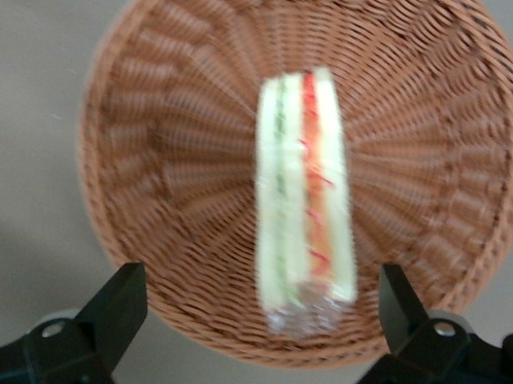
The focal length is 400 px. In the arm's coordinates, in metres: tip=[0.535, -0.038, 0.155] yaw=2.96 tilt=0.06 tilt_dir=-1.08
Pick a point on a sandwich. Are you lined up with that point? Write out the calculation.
Sandwich: pixel (305, 198)
Spot straight below the gripper: (274, 233)
Offset right in the picture ≈ 0.016 m
Offset up in the picture ≈ 0.016 m
Picture right, in the arm's axes = (cos(yaw), sin(yaw)) = (cos(2.96), sin(2.96)) = (-0.984, 0.181)
Picture up, in the arm's axes = (-sin(yaw), cos(yaw)) = (-0.181, -0.984)
Move = offset right × picture right + offset up × picture up = 0.016 × (-0.984, 0.181) + 0.016 × (-0.181, -0.984) = (-0.019, -0.013) m
Target = tip + move = (0.535, -0.038) + (-0.019, -0.013) = (0.516, -0.051) m
Distance to move = √((-0.019)² + (-0.013)²) = 0.023 m
Lined up (within 0.02 m)? 0.023 ≥ 0.02, so no
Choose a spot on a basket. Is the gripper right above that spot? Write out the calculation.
Basket: pixel (169, 96)
Spot straight below the gripper: (274, 233)
Offset right in the picture ≈ -0.085 m
Offset up in the picture ≈ 0.071 m
Picture right, in the arm's axes = (cos(yaw), sin(yaw)) = (cos(2.96), sin(2.96)) = (-0.984, 0.181)
Picture up, in the arm's axes = (-sin(yaw), cos(yaw)) = (-0.181, -0.984)
Move = offset right × picture right + offset up × picture up = -0.085 × (-0.984, 0.181) + 0.071 × (-0.181, -0.984) = (0.071, -0.085) m
Target = tip + move = (0.535, -0.038) + (0.071, -0.085) = (0.606, -0.123) m
Distance to move = √(0.071² + (-0.085)²) = 0.111 m
Lined up (within 0.02 m)? 0.111 ≥ 0.02, so no
